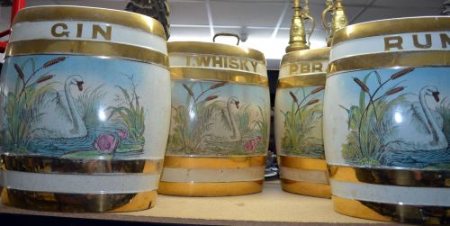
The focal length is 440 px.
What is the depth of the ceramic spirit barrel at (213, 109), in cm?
63.0
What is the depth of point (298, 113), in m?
0.686
